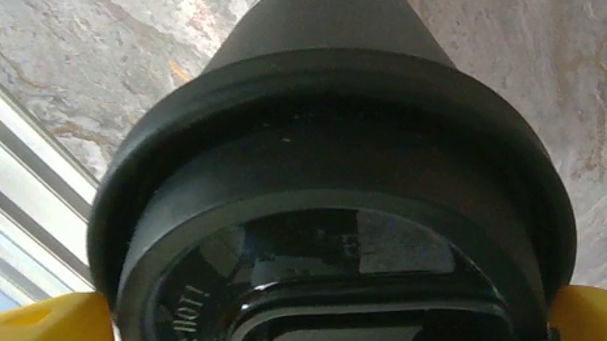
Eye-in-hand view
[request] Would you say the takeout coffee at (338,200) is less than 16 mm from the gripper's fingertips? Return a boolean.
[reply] False
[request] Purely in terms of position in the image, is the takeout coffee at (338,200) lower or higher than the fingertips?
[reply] Higher
